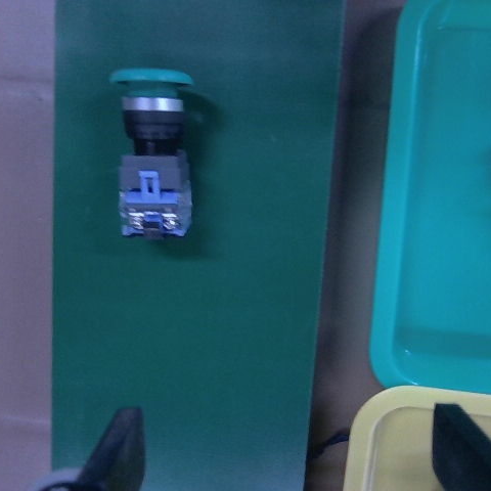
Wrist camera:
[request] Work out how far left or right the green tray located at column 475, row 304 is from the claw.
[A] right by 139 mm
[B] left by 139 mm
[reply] A
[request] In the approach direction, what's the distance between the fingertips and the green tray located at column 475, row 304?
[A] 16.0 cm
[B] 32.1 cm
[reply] A
